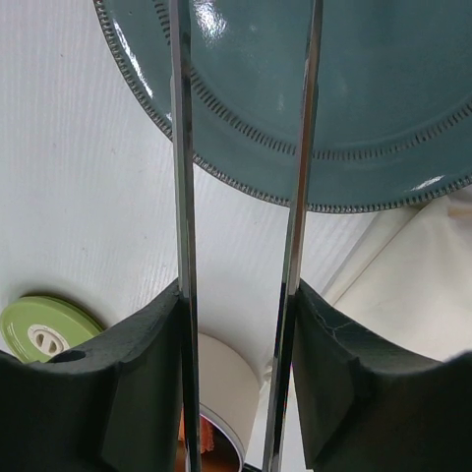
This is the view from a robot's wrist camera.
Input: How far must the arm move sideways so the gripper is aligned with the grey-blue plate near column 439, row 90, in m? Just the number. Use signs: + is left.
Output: -0.088
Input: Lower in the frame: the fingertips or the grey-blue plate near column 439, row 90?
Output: The fingertips
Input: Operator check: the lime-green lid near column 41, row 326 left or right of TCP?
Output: left
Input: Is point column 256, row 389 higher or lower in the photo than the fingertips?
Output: Lower
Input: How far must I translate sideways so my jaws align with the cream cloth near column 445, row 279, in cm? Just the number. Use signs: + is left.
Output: -10.9
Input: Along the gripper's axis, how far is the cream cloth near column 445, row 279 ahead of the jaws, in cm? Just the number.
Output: 2.9
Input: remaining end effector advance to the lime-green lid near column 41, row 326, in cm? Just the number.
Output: 7.2
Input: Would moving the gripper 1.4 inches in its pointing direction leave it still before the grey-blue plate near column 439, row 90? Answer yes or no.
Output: Yes
